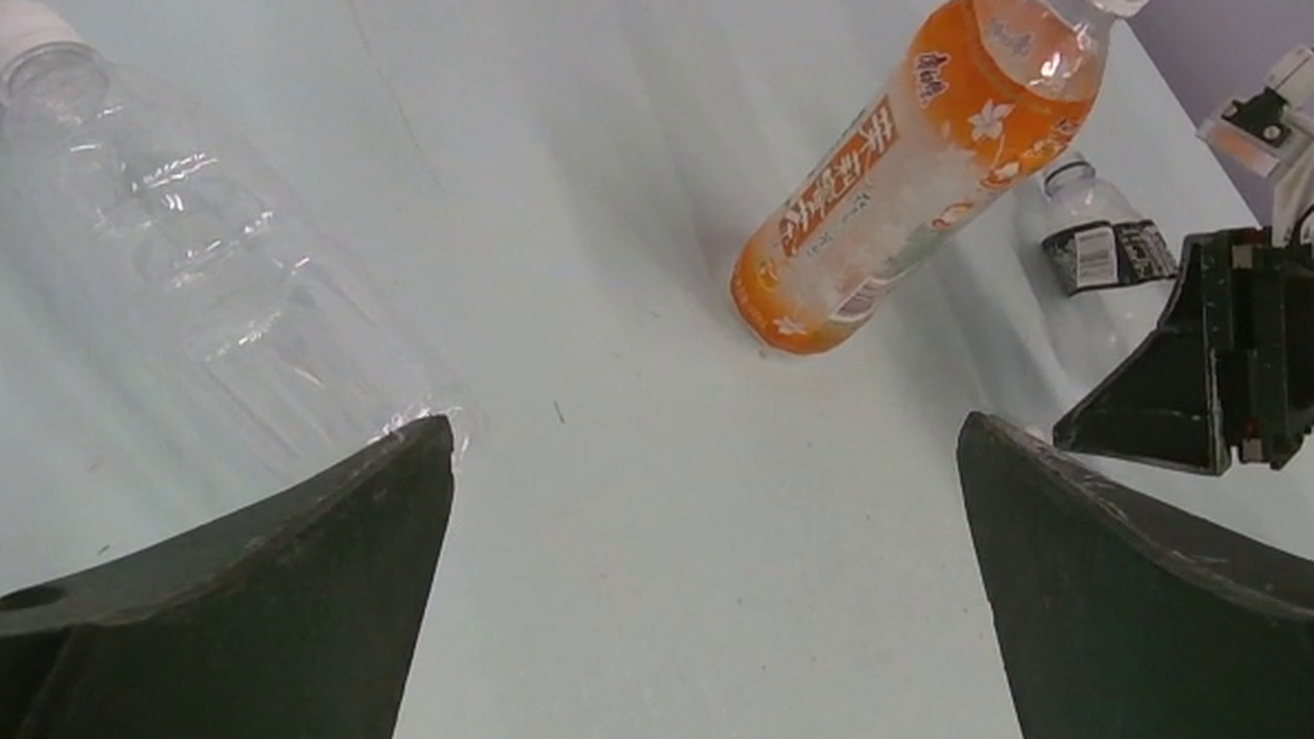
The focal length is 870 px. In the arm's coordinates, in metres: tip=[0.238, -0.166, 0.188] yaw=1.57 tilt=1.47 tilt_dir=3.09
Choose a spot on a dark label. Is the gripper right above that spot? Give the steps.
Dark label: at (1098, 253)
Going straight down, the gripper lands at: (476, 660)
Error right in the picture ~ 0.308 m
Error up in the picture ~ 0.239 m
Picture right, in the arm's axes = (cos(yaw), sin(yaw)) = (cos(1.57), sin(1.57)) = (0.001, 1.000)
Picture up, in the arm's axes = (-sin(yaw), cos(yaw)) = (-1.000, 0.001)
Move = error right * picture right + error up * picture up = 0.308 * (0.001, 1.000) + 0.239 * (-1.000, 0.001) = (-0.239, 0.308) m
Goal = tip + move = (0.238, -0.166) + (-0.239, 0.308) = (-0.001, 0.142) m
Length of the move = sqrt((-0.239)**2 + 0.308**2) = 0.390 m
Lined up (within 0.02 m)? 0.390 >= 0.02, so no
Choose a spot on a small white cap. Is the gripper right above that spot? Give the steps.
Small white cap: at (47, 29)
Going straight down, the gripper lands at: (476, 660)
Error right in the picture ~ -0.174 m
Error up in the picture ~ 0.171 m
Picture right, in the arm's axes = (cos(yaw), sin(yaw)) = (cos(1.57), sin(1.57)) = (0.001, 1.000)
Picture up, in the arm's axes = (-sin(yaw), cos(yaw)) = (-1.000, 0.001)
Move = error right * picture right + error up * picture up = -0.174 * (0.001, 1.000) + 0.171 * (-1.000, 0.001) = (-0.171, -0.174) m
Goal = tip + move = (0.238, -0.166) + (-0.171, -0.174) = (0.067, -0.340) m
Length of the move = sqrt((-0.171)**2 + (-0.174)**2) = 0.244 m
Lined up (within 0.02 m)? 0.244 >= 0.02, so no
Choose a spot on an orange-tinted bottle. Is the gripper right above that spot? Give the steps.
Orange-tinted bottle: at (996, 85)
Going straight down, the gripper lands at: (476, 660)
Error right in the picture ~ 0.106 m
Error up in the picture ~ 0.149 m
Picture right, in the arm's axes = (cos(yaw), sin(yaw)) = (cos(1.57), sin(1.57)) = (0.001, 1.000)
Picture up, in the arm's axes = (-sin(yaw), cos(yaw)) = (-1.000, 0.001)
Move = error right * picture right + error up * picture up = 0.106 * (0.001, 1.000) + 0.149 * (-1.000, 0.001) = (-0.149, 0.106) m
Goal = tip + move = (0.238, -0.166) + (-0.149, 0.106) = (0.089, -0.060) m
Length of the move = sqrt((-0.149)**2 + 0.106**2) = 0.183 m
Lined up (within 0.02 m)? 0.183 >= 0.02, so no
